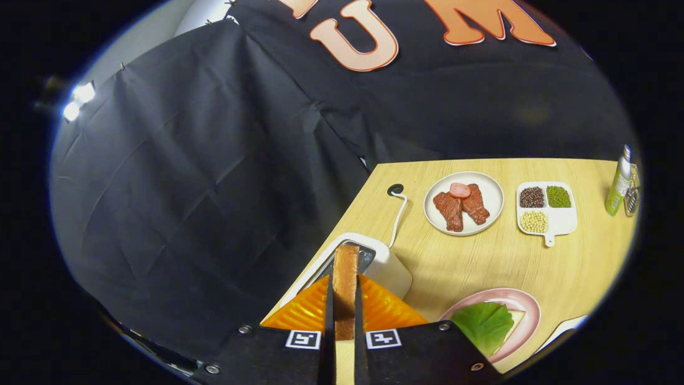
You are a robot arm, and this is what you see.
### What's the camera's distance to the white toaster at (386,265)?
26.7 cm

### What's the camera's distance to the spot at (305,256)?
95.4 cm

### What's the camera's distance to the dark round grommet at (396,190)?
62.0 cm

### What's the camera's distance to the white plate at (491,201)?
38.5 cm

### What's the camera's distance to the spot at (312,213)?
99.2 cm

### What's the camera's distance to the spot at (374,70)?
59.6 cm

